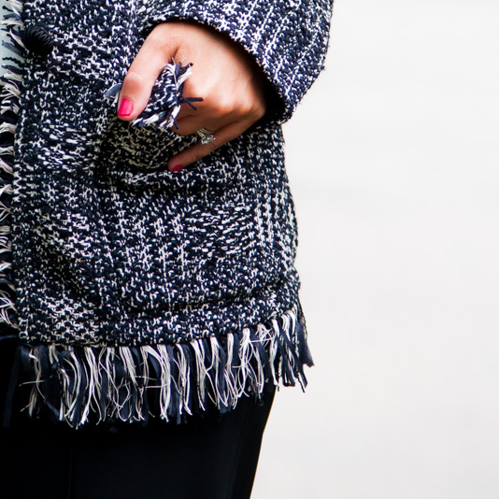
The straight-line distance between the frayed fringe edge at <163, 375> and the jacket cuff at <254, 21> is 28 cm.
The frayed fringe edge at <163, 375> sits 122 cm from the camera.
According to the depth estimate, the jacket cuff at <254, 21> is 122 cm from the camera.
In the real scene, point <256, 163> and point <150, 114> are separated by 13 cm, point to point.
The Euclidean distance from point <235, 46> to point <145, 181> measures 12 cm.
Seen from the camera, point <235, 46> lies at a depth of 122 cm.
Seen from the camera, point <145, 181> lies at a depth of 122 cm.
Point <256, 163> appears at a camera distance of 127 cm.
